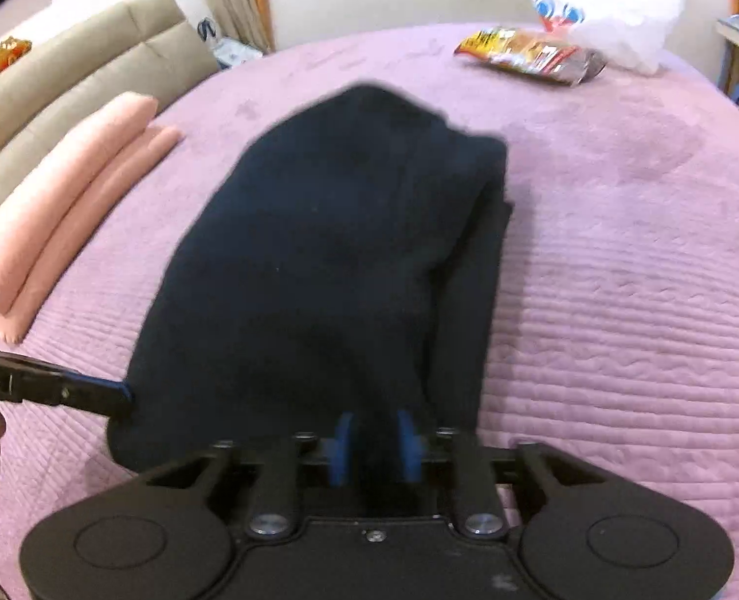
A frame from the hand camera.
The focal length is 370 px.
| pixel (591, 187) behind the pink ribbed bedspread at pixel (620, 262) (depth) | 0.06 m. |
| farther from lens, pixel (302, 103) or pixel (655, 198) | Pixel (302, 103). |
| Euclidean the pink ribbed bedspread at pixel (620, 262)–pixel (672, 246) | 0.07 m. |
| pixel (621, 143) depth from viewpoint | 0.34 m. |
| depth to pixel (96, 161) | 0.57 m. |
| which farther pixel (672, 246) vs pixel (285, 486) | Pixel (672, 246). |
